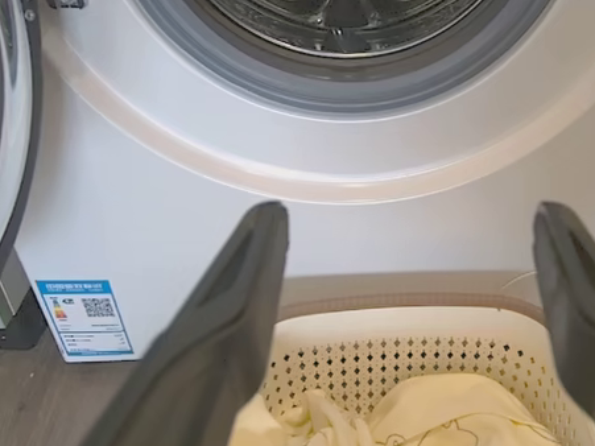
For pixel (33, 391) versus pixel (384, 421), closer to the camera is pixel (384, 421).
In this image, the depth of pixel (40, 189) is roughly 57cm.
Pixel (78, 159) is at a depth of 55cm.
